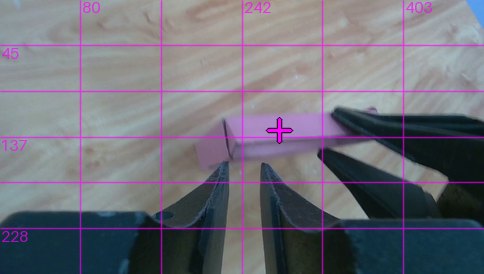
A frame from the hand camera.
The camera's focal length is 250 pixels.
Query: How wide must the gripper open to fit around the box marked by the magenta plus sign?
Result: 2.7 centimetres.
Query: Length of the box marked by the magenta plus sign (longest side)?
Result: 11.3 centimetres.
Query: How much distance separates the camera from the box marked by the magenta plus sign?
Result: 15.2 centimetres.
